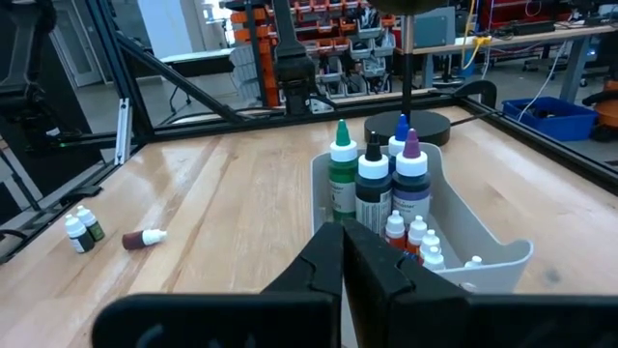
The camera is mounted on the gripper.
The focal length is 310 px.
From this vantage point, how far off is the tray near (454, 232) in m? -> About 0.297 m
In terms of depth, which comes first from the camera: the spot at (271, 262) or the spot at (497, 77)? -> The spot at (271, 262)
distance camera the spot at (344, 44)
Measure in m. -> About 1.985 m
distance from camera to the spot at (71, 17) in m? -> About 4.009 m
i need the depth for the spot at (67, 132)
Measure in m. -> About 0.723 m
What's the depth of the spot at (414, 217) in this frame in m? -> About 0.290 m
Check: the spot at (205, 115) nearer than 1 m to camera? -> Yes
